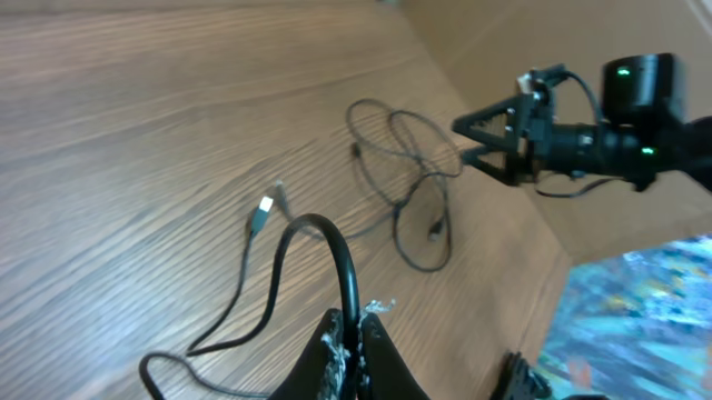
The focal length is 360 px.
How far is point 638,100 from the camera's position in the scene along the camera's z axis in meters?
0.37

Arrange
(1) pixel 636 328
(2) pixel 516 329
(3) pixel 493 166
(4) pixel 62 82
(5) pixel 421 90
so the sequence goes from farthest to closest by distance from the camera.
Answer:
1. (1) pixel 636 328
2. (5) pixel 421 90
3. (2) pixel 516 329
4. (3) pixel 493 166
5. (4) pixel 62 82

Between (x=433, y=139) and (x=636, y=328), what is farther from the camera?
(x=636, y=328)

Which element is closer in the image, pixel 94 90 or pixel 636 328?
pixel 94 90

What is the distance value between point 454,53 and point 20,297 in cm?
89.3

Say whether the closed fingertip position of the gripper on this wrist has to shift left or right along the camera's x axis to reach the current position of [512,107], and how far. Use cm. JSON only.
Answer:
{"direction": "right", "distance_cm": 16.9}

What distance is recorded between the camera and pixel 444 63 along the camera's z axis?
90.4 centimetres

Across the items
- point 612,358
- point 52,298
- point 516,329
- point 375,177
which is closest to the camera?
point 52,298

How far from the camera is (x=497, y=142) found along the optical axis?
0.39m

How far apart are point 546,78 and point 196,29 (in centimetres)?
47.9

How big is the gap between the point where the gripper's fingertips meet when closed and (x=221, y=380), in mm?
331

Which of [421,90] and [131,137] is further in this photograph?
[421,90]

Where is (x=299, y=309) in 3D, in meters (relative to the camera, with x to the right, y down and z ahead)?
(-0.069, 0.132, 0.438)

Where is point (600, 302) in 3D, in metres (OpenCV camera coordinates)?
(0.630, 0.265, 0.927)

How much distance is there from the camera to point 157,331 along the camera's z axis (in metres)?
0.34

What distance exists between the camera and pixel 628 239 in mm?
814

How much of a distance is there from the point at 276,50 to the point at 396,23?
15.88 inches

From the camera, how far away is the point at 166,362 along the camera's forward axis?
0.34 metres

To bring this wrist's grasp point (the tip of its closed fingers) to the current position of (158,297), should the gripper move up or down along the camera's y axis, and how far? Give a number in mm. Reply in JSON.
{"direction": "down", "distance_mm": 63}

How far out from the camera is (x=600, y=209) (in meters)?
0.82

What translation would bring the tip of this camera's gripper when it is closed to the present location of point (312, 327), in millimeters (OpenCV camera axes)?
(-54, 120, 343)

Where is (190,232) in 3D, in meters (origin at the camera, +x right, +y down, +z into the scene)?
(-0.185, 0.036, 0.400)

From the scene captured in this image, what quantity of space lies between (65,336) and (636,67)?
60.6 cm

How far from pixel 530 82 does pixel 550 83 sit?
0.02 meters

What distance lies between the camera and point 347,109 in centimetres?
64.0

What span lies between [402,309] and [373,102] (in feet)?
1.26

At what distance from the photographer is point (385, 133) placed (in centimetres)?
67.3
